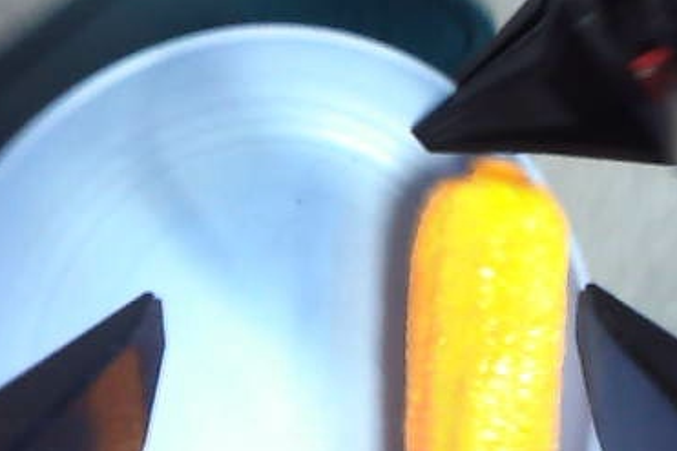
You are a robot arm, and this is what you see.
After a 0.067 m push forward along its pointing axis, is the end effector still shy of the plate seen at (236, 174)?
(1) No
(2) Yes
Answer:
(2) Yes
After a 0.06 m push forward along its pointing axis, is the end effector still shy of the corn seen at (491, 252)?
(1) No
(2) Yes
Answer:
(2) Yes
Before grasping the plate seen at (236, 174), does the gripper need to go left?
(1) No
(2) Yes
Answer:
(2) Yes
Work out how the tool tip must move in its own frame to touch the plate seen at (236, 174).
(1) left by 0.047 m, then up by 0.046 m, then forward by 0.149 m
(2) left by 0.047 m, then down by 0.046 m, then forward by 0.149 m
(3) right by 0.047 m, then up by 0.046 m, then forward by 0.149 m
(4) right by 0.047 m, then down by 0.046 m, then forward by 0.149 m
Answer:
(2) left by 0.047 m, then down by 0.046 m, then forward by 0.149 m
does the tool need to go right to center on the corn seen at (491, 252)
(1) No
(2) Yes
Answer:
(2) Yes
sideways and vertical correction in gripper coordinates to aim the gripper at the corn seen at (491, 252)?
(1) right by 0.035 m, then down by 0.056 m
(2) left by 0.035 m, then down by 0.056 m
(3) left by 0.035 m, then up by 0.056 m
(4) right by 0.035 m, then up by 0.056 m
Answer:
(1) right by 0.035 m, then down by 0.056 m
